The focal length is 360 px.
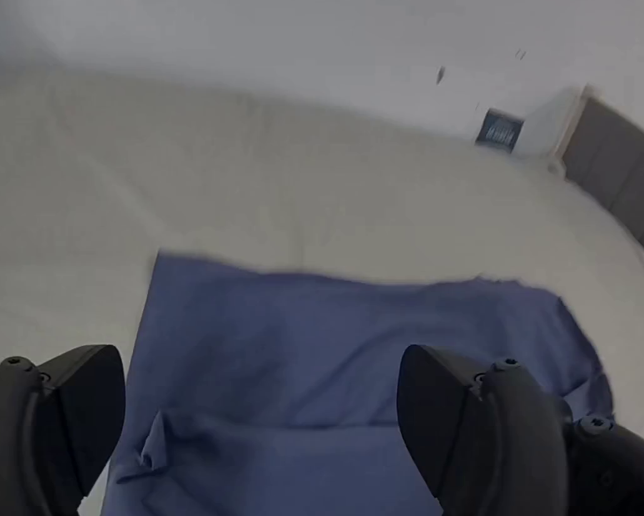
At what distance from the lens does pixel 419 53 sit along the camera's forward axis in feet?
3.045

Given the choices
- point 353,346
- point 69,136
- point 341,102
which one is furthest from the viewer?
point 341,102

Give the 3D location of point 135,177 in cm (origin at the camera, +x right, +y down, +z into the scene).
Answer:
(-29.1, -11.9, 49.2)

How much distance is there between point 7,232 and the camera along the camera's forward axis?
0.336 m

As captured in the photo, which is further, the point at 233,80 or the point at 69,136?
the point at 233,80

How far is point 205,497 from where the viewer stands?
25.1 centimetres

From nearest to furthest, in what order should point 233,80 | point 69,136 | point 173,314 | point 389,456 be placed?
1. point 389,456
2. point 173,314
3. point 69,136
4. point 233,80

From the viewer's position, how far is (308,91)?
3.196 feet

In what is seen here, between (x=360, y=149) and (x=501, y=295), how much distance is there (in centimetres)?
46.4

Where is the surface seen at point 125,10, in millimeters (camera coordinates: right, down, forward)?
(-539, -687, 723)

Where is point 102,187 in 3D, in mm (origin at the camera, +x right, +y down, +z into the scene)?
(-324, -96, 452)

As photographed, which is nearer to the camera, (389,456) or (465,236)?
(389,456)

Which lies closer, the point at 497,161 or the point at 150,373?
the point at 150,373

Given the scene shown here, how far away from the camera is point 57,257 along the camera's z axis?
34.7cm

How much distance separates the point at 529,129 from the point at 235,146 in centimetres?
110.6

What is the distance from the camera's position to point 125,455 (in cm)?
24.9

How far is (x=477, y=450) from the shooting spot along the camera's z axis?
0.069 meters

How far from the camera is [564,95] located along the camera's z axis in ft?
3.493

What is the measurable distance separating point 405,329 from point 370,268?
10.5 centimetres

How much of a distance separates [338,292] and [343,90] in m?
0.756

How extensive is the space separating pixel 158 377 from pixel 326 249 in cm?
28.7

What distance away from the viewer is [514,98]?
106.1cm

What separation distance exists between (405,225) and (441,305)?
0.567ft
